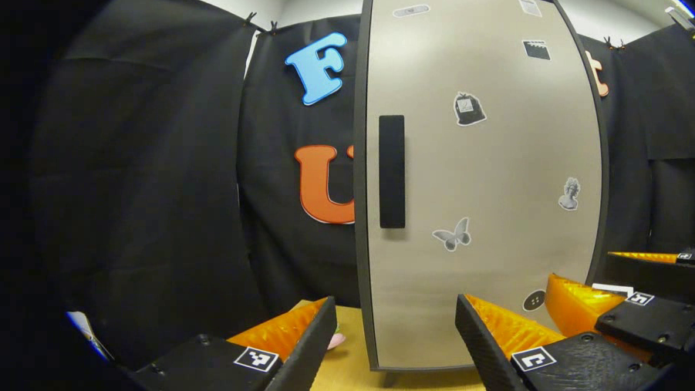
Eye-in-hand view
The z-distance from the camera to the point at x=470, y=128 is 25 cm.
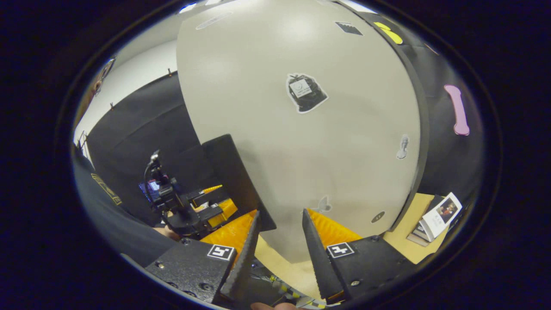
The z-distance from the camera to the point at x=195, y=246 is 6 cm.
